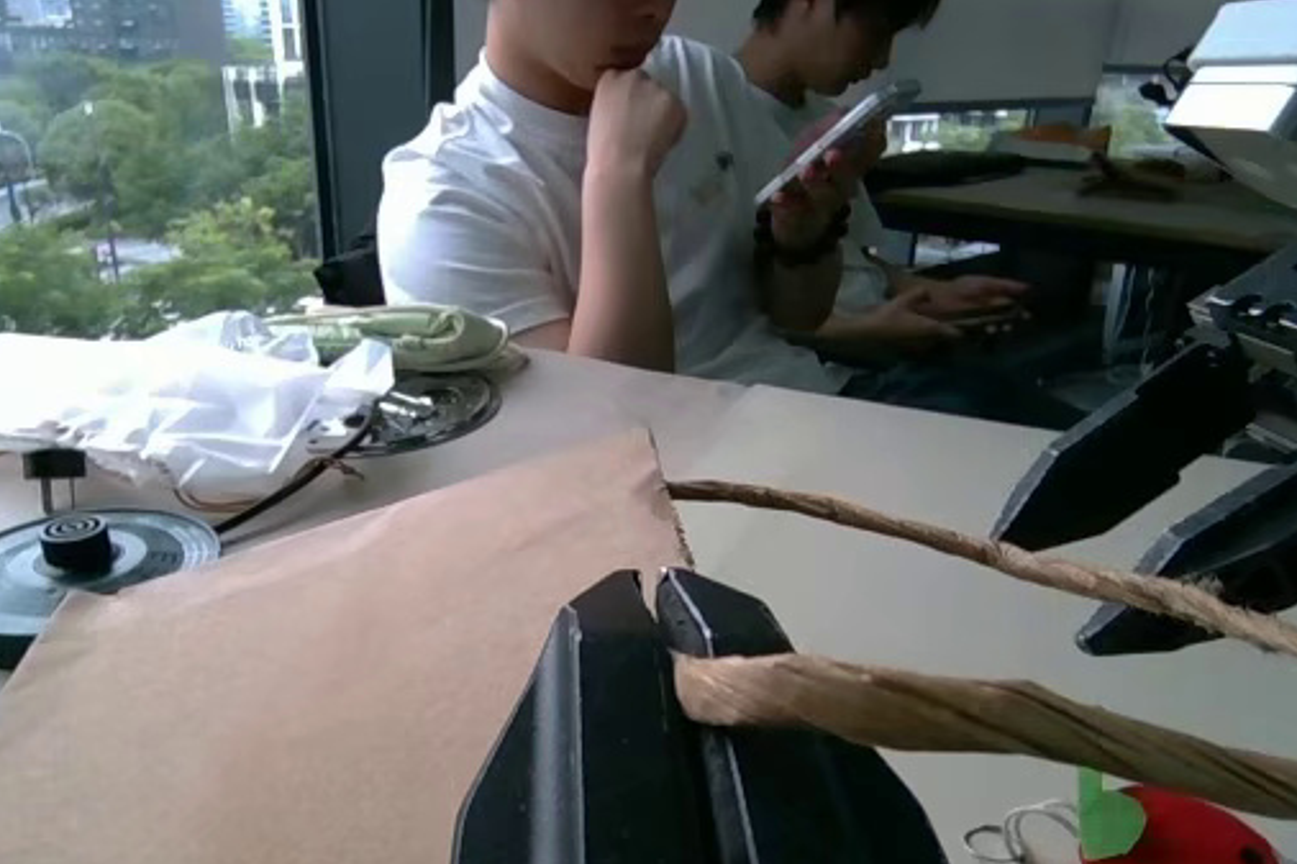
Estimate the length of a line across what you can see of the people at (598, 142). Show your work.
Physical size ~ 40.9 cm
Edge pixels: (432, 120), (856, 177)
Size in the image = sqrt((856 - 432)**2 + (177 - 120)**2) = 428 px
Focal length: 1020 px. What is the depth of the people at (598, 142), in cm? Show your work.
Distance = focal length * physical size / size in the image = 1020 * 40.9 / 428 = 97.5 cm
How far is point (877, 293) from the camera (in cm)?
116.1
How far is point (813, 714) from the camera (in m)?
0.07
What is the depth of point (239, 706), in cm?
15.5
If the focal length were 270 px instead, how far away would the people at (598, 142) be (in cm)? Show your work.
Distance = focal length * physical size / size in the image = 270 * 40.9 / 428 = 25.8 cm
